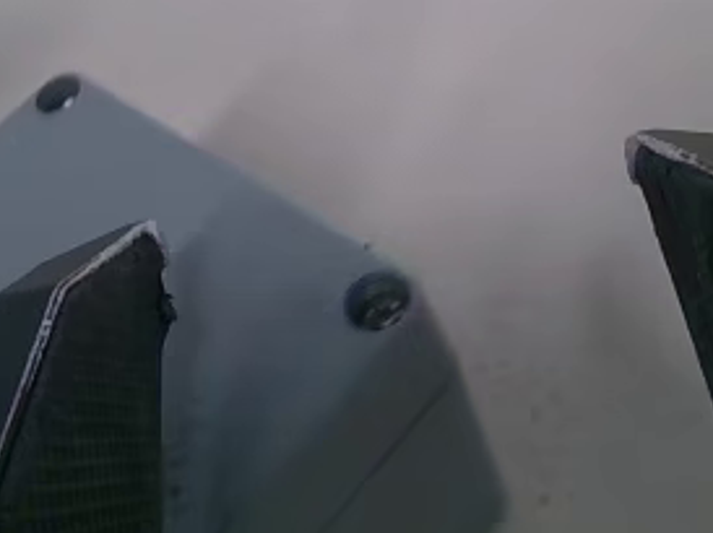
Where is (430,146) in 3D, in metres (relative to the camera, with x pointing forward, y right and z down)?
(0.183, 0.013, -0.022)

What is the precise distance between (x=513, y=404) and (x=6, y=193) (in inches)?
2.98

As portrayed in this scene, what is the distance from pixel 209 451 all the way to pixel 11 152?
57 millimetres

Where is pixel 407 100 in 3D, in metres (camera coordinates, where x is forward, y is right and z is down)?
(0.192, 0.010, -0.032)

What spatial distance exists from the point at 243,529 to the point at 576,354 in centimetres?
7.0

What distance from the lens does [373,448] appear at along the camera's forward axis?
10.9cm

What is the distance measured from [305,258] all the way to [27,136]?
0.157 ft

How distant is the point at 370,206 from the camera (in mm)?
178

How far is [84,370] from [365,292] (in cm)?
3.1

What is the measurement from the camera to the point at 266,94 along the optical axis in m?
0.20

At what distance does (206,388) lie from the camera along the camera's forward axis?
0.10 meters

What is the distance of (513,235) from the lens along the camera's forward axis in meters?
0.17

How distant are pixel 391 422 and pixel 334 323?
1.3 cm

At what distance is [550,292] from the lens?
159 millimetres

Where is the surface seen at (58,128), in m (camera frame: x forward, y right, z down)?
(0.134, -0.040, -0.018)

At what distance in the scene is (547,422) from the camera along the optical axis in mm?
146

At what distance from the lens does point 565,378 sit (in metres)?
0.15

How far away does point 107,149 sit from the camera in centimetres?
13.0
